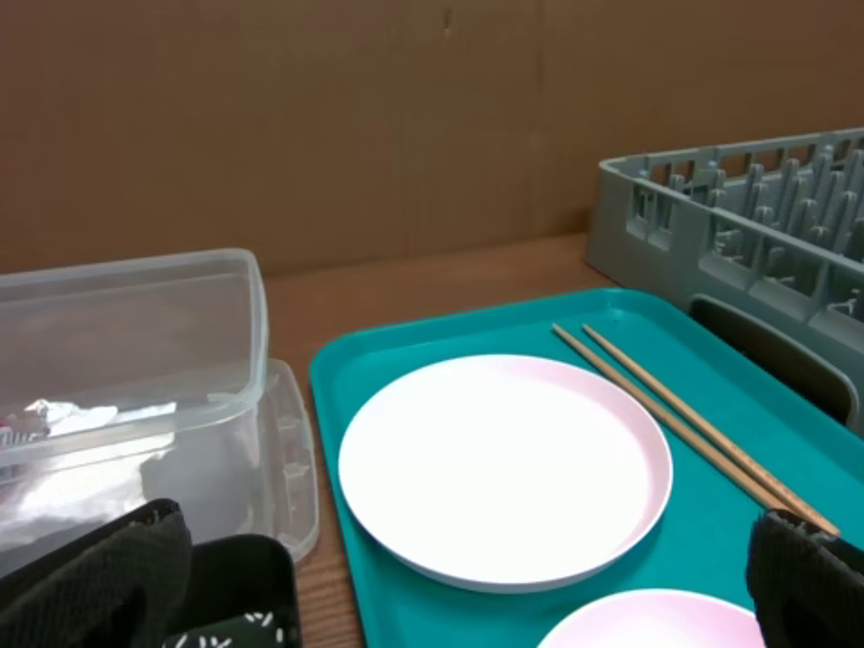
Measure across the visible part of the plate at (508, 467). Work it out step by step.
True size ≈ 18.3 cm
Edges: (339, 473), (672, 473)
Apparent size = 672 - 339 = 333 px
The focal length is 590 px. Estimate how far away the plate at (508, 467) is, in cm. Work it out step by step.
Distance from the camera = focal length * true size / apparent size = 590 * 18.3 / 333 = 32.4 cm
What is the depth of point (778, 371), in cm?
42.0
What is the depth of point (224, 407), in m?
0.233
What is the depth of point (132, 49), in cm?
47.0
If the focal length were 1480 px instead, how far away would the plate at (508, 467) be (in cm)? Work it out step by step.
Distance from the camera = focal length * true size / apparent size = 1480 * 18.3 / 333 = 81.3 cm
